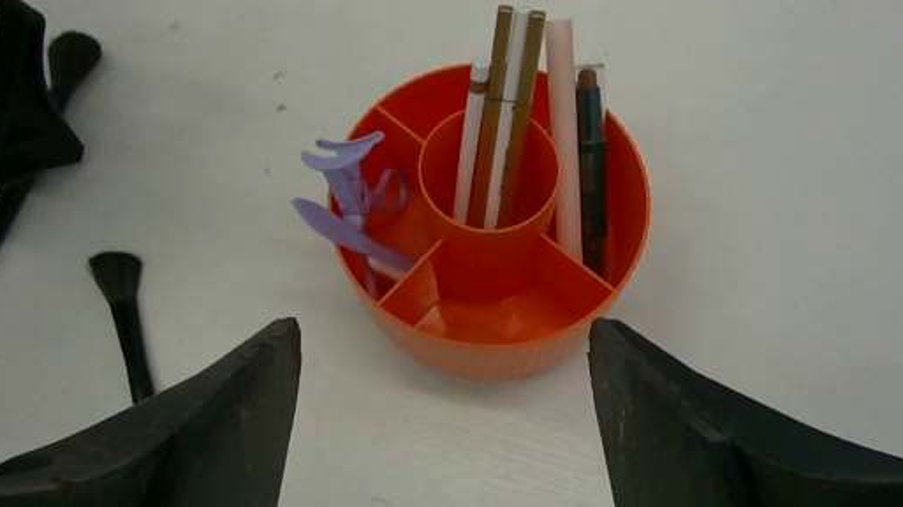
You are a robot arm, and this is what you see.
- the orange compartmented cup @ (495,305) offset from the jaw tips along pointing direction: 13.0 cm
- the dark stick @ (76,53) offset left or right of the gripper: left 24.5 cm
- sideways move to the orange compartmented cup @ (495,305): right 2.7 cm
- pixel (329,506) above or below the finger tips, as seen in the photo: below
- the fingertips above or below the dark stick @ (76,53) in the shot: below
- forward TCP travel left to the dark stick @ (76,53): 31.4 cm
